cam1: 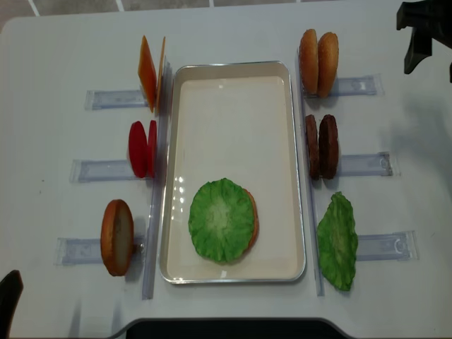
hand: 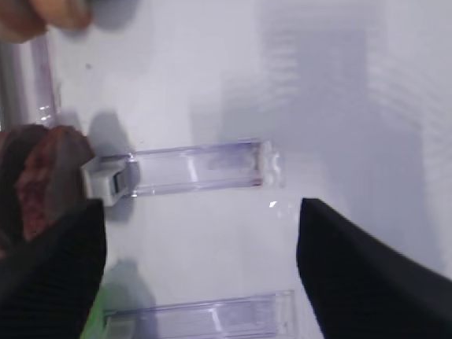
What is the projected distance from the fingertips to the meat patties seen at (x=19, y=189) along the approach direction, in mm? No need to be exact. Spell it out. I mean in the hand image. seventy-seven millimetres
